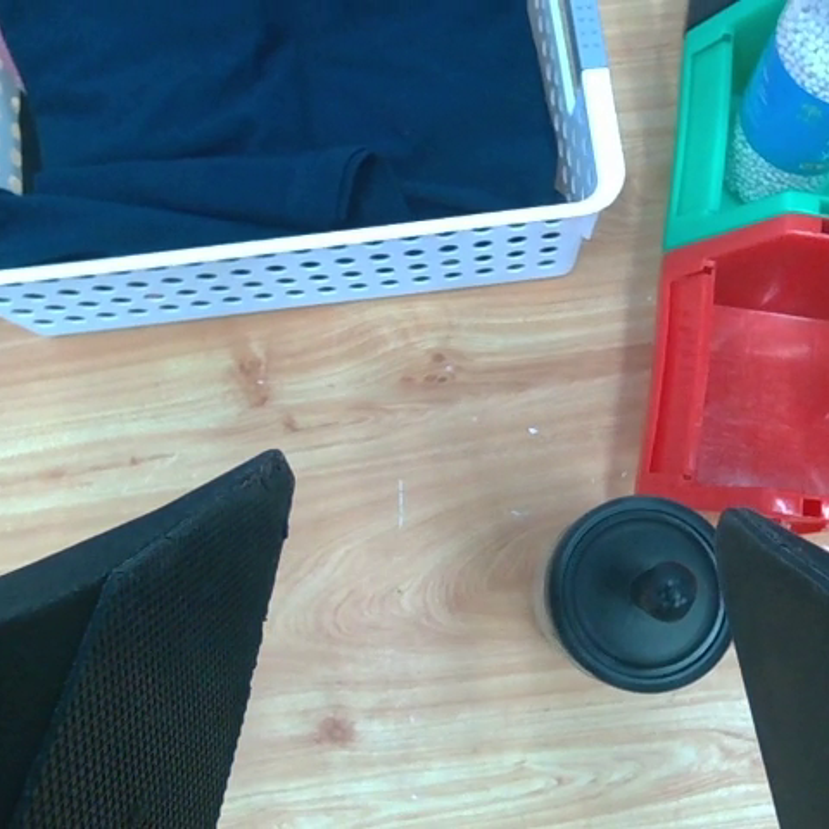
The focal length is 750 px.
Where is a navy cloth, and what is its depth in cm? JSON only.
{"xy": [254, 120], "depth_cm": 32.7}
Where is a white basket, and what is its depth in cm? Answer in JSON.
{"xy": [513, 246], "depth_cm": 32.6}
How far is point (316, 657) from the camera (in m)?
0.34
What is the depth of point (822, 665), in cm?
10.2
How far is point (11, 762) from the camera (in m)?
0.07
